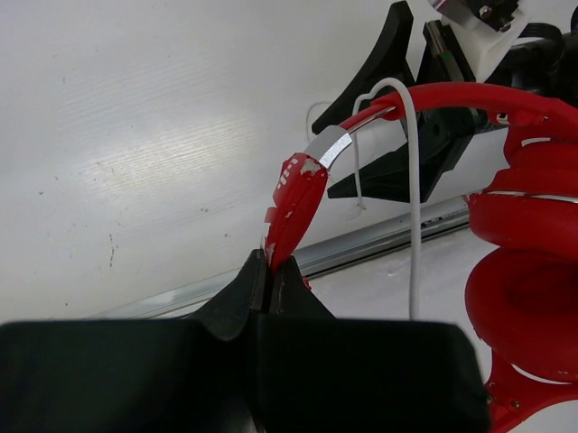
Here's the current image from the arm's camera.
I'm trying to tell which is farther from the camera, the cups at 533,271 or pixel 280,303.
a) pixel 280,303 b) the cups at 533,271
b
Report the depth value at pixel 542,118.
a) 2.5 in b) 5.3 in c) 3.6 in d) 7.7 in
b
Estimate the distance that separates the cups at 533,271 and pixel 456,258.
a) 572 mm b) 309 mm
b
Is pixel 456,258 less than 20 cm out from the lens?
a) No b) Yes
a
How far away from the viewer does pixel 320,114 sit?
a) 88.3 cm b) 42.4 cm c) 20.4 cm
b
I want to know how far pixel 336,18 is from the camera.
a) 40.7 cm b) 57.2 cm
a
